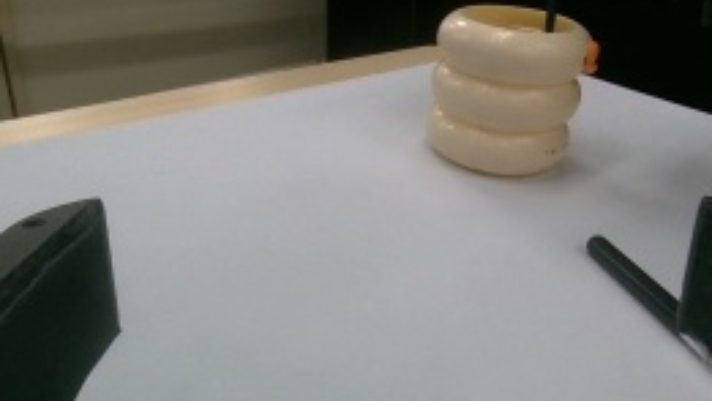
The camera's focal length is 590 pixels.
(1) For a two-finger grasp, how wide is the cream ribbed holder? In cm, please. Tell me briefly.
Solution: Looks like 9.7 cm.
(2) how far between the black makeup brush at (631, 279) and the cream ribbed holder at (508, 88)
In cm, please. Tell me briefly.
Solution: Estimated: 14.0 cm.
(3) At what distance from the camera does the black makeup brush appear? In cm, please. Tell me briefly.
Solution: Around 30.0 cm.
(4) How far away from the viewer does the cream ribbed holder sit? In cm, please. Tell me briefly.
Solution: It's about 37.8 cm away.
